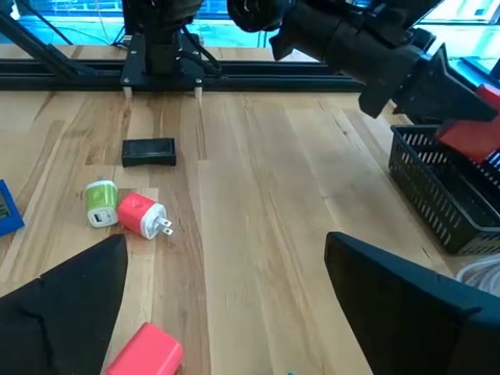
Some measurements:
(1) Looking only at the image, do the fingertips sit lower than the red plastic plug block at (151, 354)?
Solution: no
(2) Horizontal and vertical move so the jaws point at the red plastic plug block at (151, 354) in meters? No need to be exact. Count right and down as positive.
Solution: -0.04, +0.11
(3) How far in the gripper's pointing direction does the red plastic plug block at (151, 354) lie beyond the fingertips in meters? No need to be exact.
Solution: 0.06
